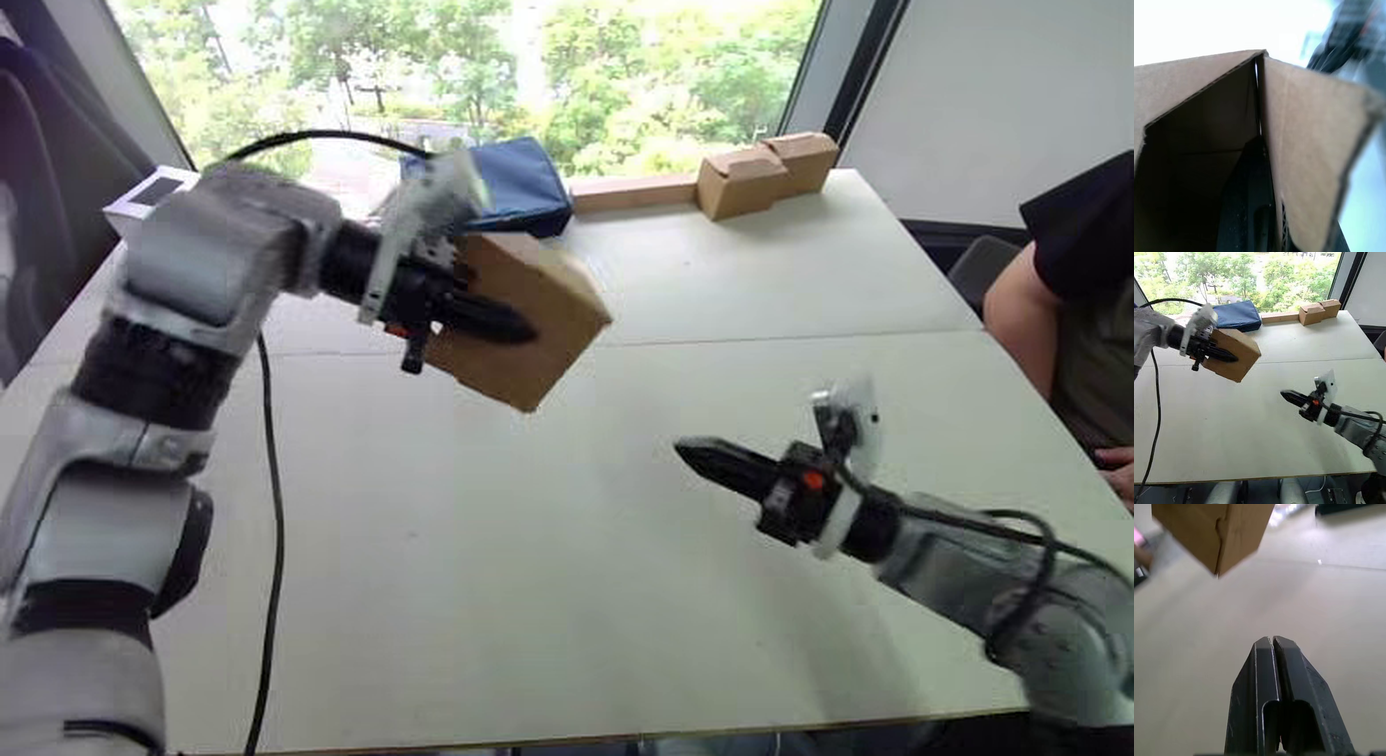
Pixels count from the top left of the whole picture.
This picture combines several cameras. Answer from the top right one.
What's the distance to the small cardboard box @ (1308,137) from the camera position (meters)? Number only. 0.07
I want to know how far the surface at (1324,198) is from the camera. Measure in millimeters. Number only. 63
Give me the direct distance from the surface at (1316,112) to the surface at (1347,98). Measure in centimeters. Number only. 2
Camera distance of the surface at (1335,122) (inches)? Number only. 2
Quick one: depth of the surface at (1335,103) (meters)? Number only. 0.05
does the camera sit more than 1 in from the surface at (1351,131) yes
